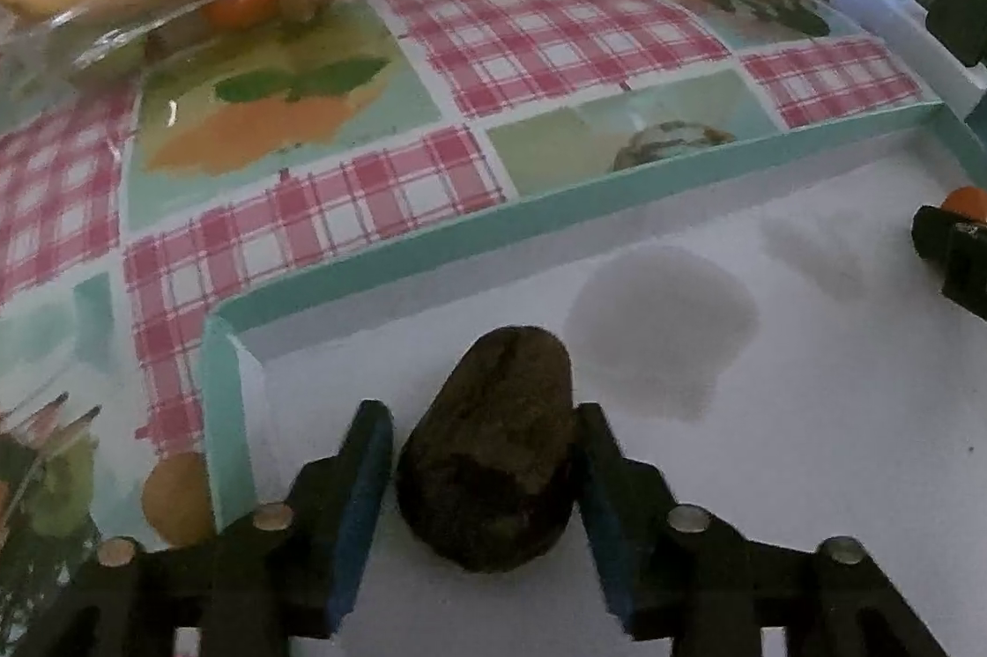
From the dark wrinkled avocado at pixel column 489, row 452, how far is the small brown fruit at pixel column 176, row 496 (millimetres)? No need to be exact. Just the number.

73

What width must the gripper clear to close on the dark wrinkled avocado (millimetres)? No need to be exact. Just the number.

34

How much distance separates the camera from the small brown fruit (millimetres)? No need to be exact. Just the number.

102

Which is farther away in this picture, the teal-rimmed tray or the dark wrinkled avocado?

teal-rimmed tray

